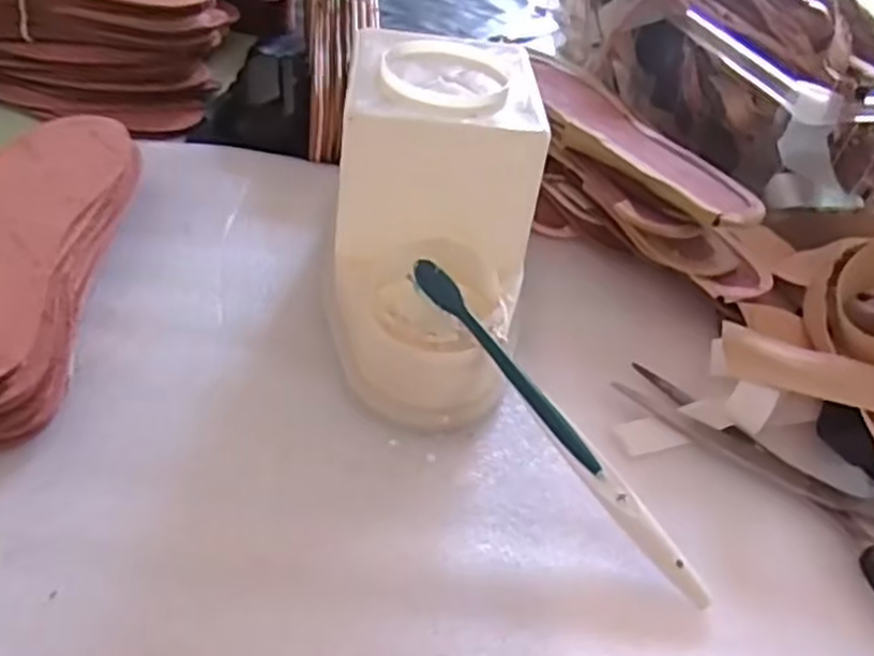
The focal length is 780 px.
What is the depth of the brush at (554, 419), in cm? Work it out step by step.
Opposite edges: (415, 261), (707, 604)
Physical span across the line of sight: about 19.4 cm
Apparent span = sqrt((707 - 415)^2 + (604 - 261)^2) = 450 px
Distance = focal length * physical span / apparent span = 780 * 19.4 / 450 = 33.6 cm
